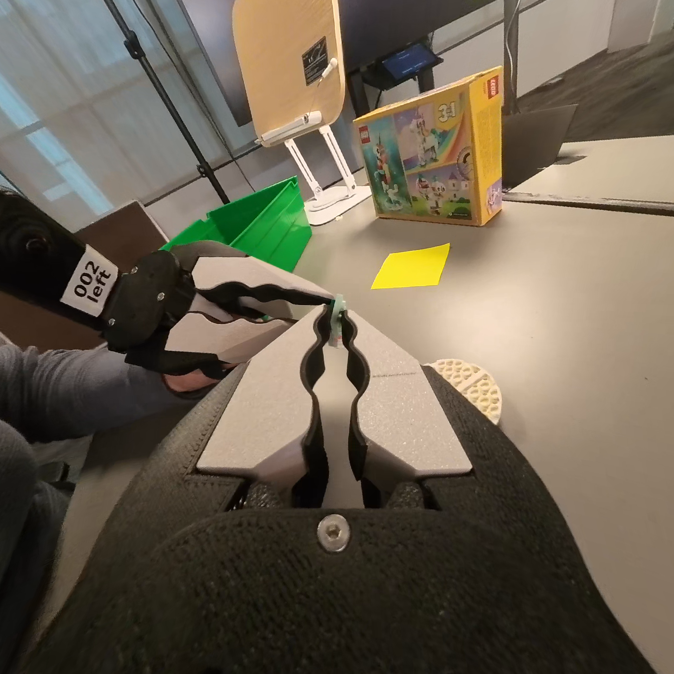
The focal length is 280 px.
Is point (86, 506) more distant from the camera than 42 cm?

No

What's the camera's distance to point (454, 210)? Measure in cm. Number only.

35.7

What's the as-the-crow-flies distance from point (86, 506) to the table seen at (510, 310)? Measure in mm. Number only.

403

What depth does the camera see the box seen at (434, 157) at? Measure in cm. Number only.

33.5

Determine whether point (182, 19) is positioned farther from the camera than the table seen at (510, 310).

Yes

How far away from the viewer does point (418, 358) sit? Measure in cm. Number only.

23.2

